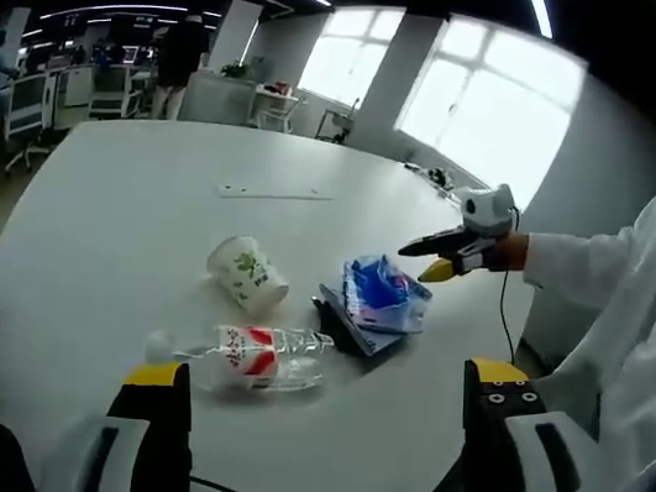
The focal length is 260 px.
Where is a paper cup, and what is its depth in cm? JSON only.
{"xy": [247, 273], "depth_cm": 27.1}
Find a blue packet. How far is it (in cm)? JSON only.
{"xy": [384, 293], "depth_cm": 33.5}
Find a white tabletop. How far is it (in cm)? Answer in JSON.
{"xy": [109, 204], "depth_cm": 32.3}
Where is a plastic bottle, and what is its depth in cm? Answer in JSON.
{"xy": [247, 355], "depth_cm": 19.4}
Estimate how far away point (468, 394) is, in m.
0.081
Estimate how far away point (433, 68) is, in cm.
226.0
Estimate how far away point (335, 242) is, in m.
0.497
